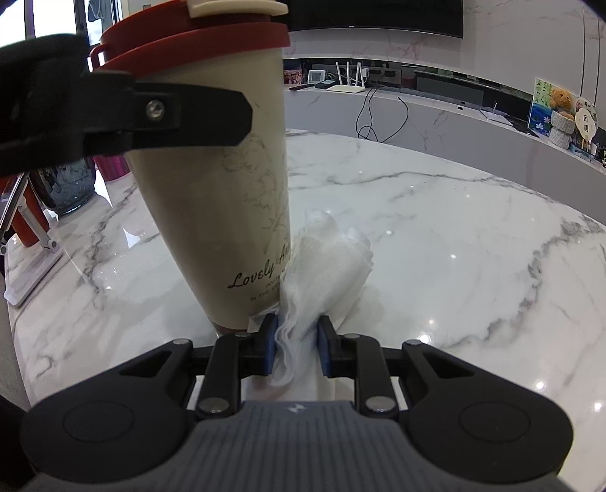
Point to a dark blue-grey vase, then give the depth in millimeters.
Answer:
(72,186), 353 millimeters

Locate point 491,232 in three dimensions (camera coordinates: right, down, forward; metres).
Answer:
(0.212, -0.025, 0.259)

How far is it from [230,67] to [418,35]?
1.594 meters

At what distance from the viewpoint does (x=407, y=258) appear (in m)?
0.242

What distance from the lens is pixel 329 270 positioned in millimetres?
144

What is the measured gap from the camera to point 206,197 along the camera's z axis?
0.111m

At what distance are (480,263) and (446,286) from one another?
5.3 cm

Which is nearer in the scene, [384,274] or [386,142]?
[384,274]

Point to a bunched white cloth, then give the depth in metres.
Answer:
[326,265], 0.146 metres

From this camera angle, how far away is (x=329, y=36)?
1314 millimetres

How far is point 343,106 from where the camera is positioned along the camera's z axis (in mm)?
1327

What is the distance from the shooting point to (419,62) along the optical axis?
1.152m

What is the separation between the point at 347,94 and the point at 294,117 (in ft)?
1.229

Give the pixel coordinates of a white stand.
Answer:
(30, 273)

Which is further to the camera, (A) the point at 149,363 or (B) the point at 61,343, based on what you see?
(B) the point at 61,343

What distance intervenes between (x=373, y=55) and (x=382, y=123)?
0.468 metres

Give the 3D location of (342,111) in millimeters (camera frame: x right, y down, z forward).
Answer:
(234, -762, 1353)

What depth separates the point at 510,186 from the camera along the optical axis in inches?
13.16

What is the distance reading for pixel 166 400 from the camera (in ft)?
0.179
